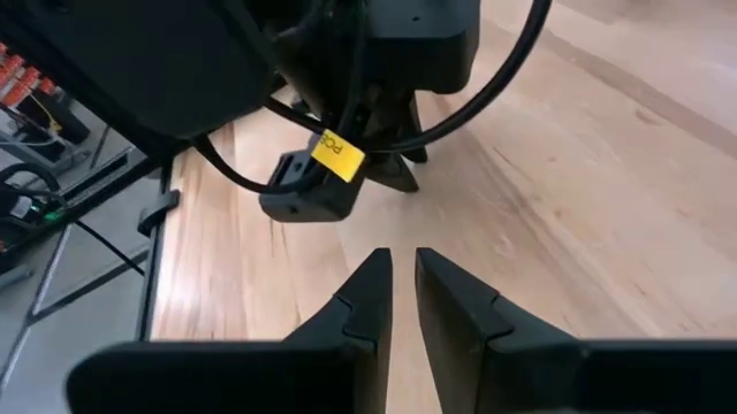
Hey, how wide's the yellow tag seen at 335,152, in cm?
about 1.6 cm

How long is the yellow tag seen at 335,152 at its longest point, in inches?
about 0.9 in

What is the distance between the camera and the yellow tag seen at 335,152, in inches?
about 6.8 in

